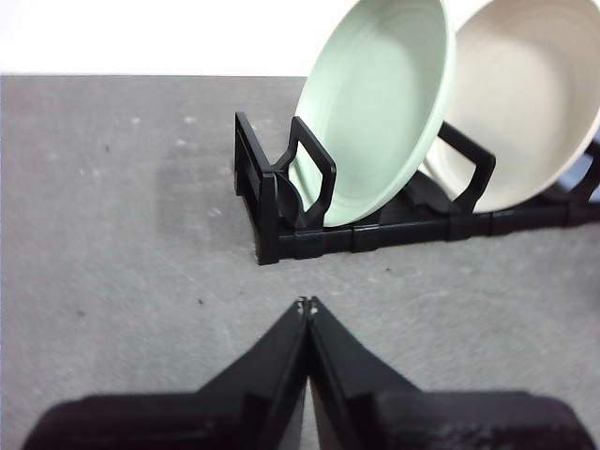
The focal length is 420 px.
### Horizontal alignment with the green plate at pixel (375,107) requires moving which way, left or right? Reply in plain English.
It's right for the green plate at pixel (375,107).

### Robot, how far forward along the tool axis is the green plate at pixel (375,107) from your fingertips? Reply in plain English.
25.1 centimetres along the approach axis.

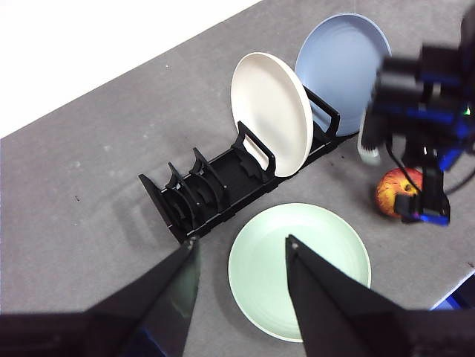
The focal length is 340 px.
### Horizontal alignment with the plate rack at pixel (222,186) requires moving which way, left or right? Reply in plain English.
It's left for the plate rack at pixel (222,186).

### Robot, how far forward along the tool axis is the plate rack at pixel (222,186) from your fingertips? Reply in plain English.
37.6 centimetres along the approach axis.

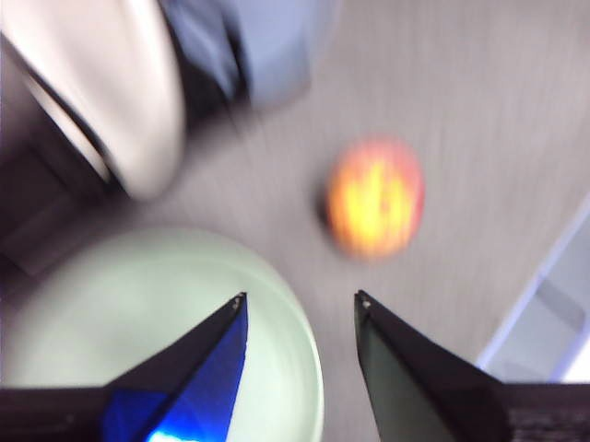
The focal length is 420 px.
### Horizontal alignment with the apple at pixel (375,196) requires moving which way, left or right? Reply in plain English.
It's right for the apple at pixel (375,196).

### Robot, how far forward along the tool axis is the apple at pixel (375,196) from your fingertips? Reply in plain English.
19.2 centimetres along the approach axis.

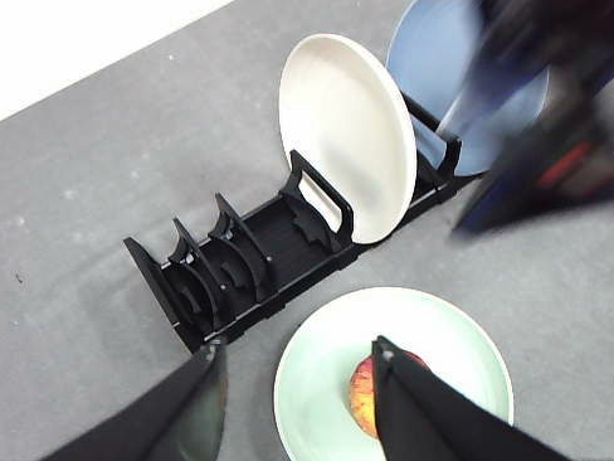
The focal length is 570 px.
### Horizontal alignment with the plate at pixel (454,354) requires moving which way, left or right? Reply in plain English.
It's right for the plate at pixel (454,354).

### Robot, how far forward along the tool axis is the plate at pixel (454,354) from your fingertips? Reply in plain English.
33.6 centimetres along the approach axis.

